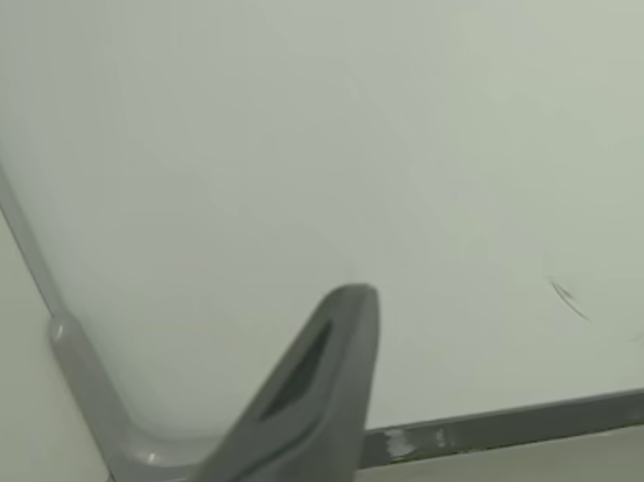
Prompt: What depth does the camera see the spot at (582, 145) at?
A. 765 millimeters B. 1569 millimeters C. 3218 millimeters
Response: A.

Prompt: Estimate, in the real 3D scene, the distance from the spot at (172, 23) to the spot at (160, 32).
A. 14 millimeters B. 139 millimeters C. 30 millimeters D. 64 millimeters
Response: A.

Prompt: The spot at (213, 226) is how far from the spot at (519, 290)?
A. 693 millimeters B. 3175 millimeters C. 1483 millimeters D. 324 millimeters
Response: D.

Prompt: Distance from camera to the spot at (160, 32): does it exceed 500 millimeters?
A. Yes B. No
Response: A.

